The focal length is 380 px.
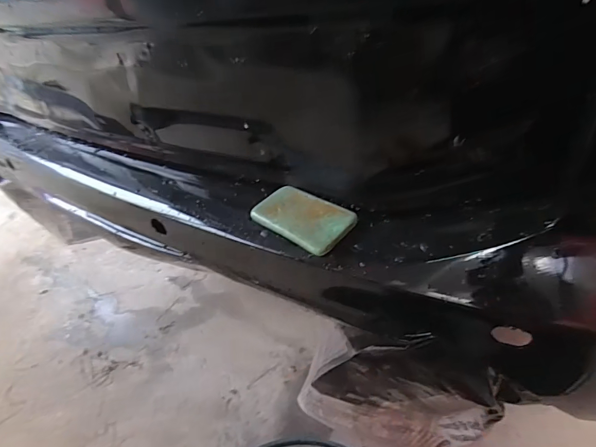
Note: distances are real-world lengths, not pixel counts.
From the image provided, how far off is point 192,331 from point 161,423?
0.898ft

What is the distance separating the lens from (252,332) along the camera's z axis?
1.141 m

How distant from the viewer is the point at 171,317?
1.234 meters

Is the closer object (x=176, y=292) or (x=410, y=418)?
(x=410, y=418)

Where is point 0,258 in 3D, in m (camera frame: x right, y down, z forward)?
(-1.254, 0.148, 1.606)

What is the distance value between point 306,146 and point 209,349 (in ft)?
2.867

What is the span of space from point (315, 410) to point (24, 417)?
88.4 cm

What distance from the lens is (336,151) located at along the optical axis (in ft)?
1.299

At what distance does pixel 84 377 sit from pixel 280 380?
568 mm

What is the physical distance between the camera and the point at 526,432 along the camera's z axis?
0.838 meters

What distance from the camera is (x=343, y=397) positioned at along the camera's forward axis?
0.543 meters

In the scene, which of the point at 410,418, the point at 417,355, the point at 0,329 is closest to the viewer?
the point at 417,355

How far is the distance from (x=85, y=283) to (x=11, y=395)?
452 millimetres

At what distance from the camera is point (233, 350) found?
1.105m

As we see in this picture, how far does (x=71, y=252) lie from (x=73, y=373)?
63.6 cm

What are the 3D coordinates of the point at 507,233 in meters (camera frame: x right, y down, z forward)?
(0.170, 0.008, 0.303)

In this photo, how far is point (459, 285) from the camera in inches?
12.36

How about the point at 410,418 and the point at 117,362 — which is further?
the point at 117,362

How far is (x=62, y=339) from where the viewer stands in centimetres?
121.0

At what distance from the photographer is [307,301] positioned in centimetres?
43.2

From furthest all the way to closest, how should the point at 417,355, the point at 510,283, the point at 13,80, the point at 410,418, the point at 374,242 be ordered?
the point at 13,80
the point at 410,418
the point at 417,355
the point at 374,242
the point at 510,283

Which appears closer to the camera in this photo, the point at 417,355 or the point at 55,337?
the point at 417,355

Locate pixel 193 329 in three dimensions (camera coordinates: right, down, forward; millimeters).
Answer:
(-322, 329, 1175)
